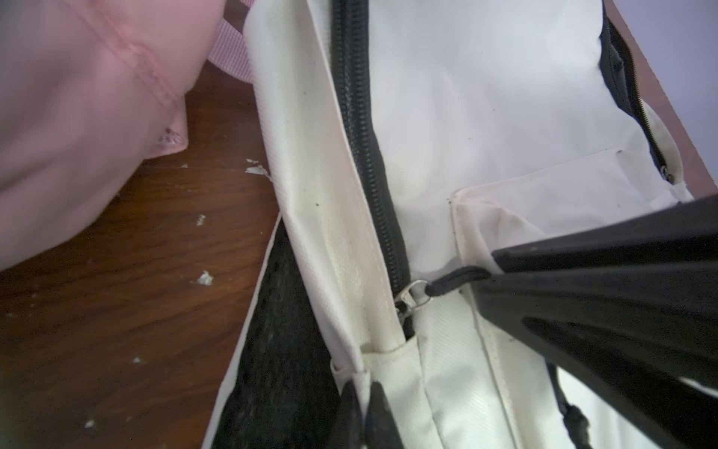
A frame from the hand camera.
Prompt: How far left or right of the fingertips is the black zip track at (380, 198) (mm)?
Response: Right by 10 mm

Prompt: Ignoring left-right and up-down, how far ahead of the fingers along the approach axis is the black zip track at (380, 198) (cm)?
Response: 4.3 cm

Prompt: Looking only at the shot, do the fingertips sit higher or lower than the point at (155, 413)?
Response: Higher

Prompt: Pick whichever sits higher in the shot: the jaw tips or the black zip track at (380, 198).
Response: The black zip track at (380, 198)

